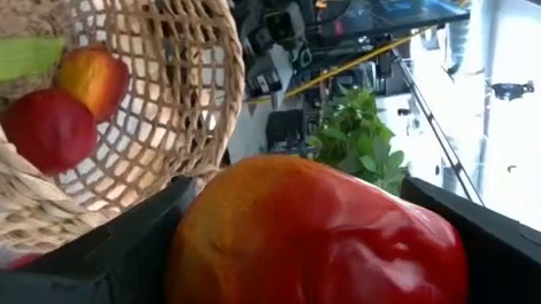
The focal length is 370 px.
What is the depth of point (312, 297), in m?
0.064
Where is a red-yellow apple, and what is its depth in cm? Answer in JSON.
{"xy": [317, 252], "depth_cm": 6.7}
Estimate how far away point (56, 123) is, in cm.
34.2
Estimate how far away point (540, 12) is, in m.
3.718
